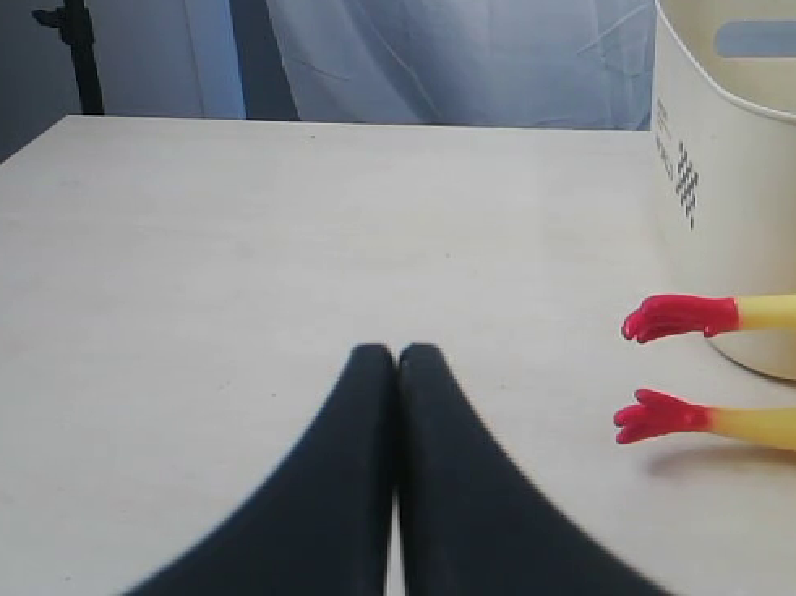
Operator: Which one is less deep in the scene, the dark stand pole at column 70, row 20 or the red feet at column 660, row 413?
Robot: The red feet is nearer the lens.
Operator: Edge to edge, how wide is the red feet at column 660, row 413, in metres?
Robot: Around 0.017 metres across.
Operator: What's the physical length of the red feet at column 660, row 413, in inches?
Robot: Maybe 1.5 inches.
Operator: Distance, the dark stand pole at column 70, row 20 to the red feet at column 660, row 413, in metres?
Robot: I get 0.687 metres.
